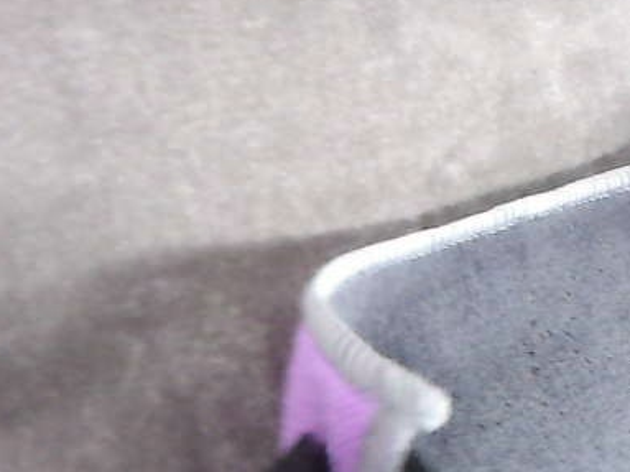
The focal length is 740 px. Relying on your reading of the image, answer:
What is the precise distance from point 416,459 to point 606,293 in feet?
0.37

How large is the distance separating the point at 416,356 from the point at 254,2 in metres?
0.09

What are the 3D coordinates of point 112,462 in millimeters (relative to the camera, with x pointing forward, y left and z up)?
(136, 37, -41)

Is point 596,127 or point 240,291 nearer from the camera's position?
point 240,291

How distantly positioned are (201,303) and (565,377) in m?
0.10

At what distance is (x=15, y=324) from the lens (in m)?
0.13

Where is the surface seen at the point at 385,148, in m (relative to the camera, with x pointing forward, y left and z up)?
(0.180, -0.017, 0.021)

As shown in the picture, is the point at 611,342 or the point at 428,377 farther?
the point at 611,342

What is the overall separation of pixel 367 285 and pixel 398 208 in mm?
22

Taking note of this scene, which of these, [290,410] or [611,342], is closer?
[290,410]

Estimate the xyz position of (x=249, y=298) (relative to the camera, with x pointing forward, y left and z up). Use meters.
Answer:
(0.155, 0.014, -0.013)

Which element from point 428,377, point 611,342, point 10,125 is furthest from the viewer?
point 611,342

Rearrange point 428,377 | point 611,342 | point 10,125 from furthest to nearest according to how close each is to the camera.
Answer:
point 611,342
point 428,377
point 10,125

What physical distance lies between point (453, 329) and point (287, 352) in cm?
4.5

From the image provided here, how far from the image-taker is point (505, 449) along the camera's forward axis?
0.18 metres

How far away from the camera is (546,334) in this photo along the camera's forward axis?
192mm

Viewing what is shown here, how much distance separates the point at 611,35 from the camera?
9.10 inches

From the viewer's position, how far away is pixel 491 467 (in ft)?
0.57

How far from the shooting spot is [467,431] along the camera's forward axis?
0.570ft

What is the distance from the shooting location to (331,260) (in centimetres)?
16.6

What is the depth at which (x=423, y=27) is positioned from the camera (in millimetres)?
194

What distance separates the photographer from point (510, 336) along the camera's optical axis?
7.32 inches
